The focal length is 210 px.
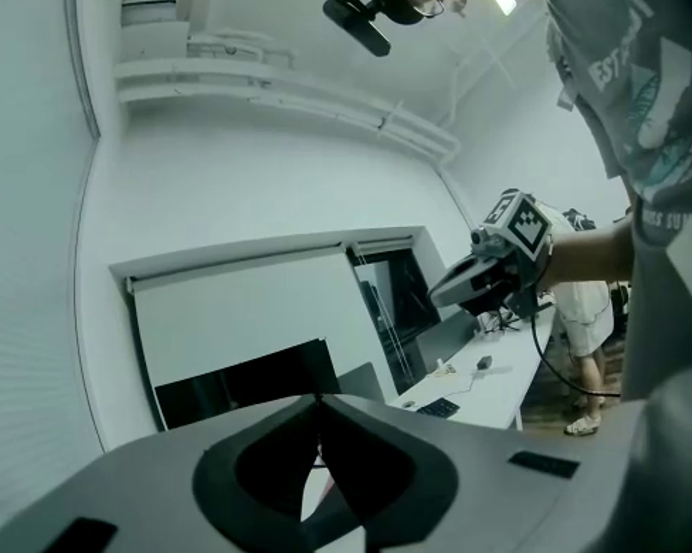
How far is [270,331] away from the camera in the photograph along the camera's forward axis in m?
1.048

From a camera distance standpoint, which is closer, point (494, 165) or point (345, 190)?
point (345, 190)

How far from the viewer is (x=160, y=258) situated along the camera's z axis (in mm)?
787

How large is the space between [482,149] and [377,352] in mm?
2961

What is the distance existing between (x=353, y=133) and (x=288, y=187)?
1306 millimetres

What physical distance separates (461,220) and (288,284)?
2387 millimetres

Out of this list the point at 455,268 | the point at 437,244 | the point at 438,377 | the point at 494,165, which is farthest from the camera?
the point at 494,165

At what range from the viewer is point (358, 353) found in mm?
1263

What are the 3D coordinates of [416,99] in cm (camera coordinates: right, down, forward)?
(92.0, -220.1, 223.7)

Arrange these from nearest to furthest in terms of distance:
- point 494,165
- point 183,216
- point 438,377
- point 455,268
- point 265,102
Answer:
point 455,268 → point 183,216 → point 438,377 → point 265,102 → point 494,165

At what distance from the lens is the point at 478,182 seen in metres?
2.602

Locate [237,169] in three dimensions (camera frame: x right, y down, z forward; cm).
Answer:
(-66.6, -68.9, 117.2)

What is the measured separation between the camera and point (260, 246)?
1121 mm

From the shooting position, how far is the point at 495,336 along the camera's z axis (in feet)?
4.426

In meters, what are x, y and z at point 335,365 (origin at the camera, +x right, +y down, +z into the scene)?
(-0.055, 0.508, 1.161)

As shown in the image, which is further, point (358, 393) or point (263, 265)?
point (263, 265)

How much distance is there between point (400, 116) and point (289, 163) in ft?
4.281

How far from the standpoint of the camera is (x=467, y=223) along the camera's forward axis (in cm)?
263.4

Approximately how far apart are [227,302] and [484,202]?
124.25 inches

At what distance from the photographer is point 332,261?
1.424m

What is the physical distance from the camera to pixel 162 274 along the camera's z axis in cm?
85.8

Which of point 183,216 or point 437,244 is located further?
point 437,244

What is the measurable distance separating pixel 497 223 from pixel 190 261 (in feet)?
3.905
